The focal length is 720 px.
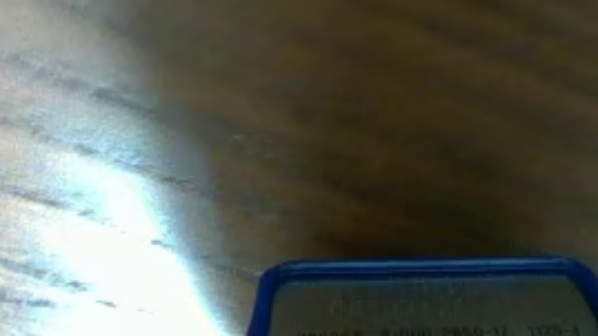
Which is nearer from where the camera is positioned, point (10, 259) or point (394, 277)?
point (394, 277)

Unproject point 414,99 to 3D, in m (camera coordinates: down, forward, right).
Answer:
(-0.008, 0.088, 0.014)

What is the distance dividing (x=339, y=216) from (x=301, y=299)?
0.062 feet

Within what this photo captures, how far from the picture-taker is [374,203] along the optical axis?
0.09 m

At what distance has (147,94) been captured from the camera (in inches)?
3.59

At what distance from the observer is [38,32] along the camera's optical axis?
0.09 meters

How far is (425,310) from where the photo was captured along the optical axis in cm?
7.4

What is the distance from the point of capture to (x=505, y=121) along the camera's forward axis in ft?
0.29

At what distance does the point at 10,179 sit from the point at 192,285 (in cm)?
2.6

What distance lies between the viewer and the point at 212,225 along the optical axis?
97mm

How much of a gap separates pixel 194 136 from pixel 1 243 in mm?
30

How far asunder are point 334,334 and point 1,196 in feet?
0.16

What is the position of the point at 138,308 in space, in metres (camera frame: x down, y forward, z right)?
(0.019, 0.102, -0.021)

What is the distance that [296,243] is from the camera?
0.316 ft

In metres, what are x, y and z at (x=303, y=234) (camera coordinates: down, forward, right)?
(0.009, 0.096, 0.001)

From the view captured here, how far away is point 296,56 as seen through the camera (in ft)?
0.29

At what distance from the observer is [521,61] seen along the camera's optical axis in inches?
3.33

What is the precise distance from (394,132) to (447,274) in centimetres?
1.9

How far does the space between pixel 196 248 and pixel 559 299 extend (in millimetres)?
47
